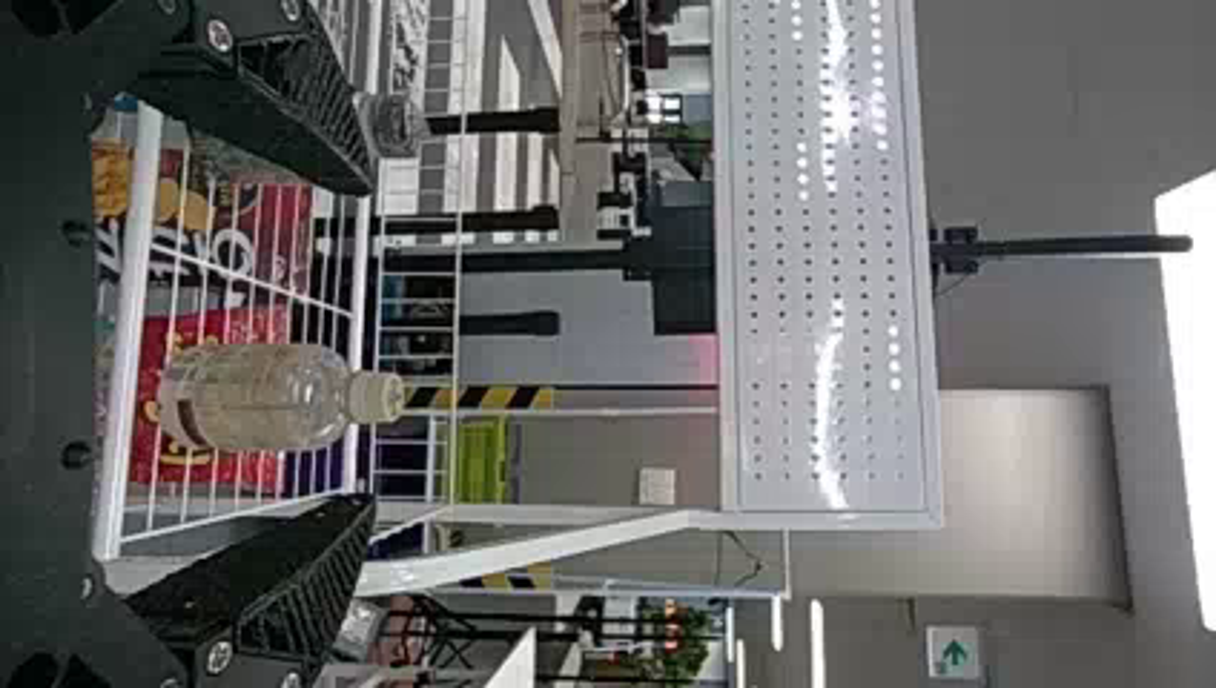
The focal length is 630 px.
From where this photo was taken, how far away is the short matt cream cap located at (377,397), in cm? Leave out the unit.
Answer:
35.9
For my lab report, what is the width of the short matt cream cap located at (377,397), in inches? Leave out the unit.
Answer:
1.2
